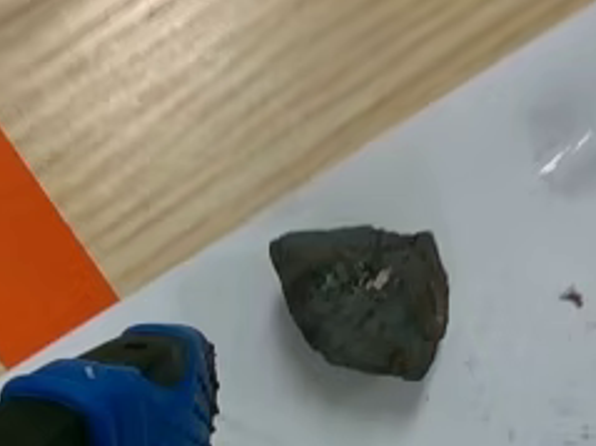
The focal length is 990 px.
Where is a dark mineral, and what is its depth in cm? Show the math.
Location: (367, 290)
Edges: (359, 227), (359, 370)
Apparent size = 370 - 227 = 143 px
Real size ≈ 2.0 cm
Distance from the camera = focal length * real size / apparent size = 990 * 2.0 / 143 = 13.8 cm
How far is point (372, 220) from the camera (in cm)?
15.4
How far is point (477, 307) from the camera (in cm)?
15.6
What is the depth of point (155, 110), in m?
0.15
